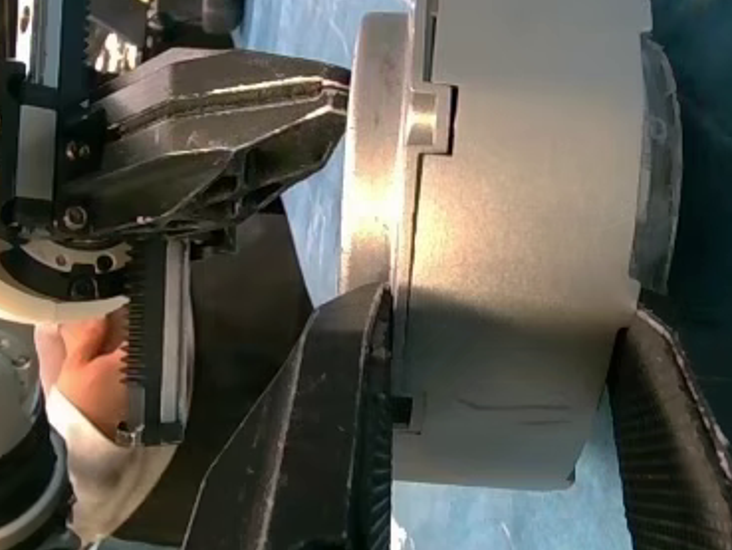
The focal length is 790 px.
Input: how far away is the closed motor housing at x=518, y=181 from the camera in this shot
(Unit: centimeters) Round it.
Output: 8
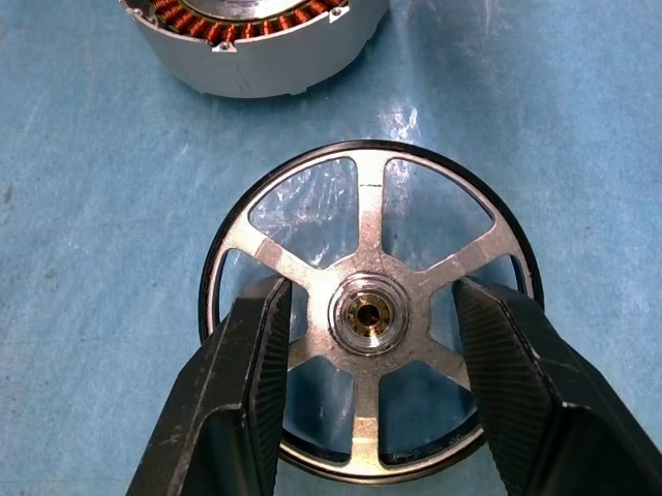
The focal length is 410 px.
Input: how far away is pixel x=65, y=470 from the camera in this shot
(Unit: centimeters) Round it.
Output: 12
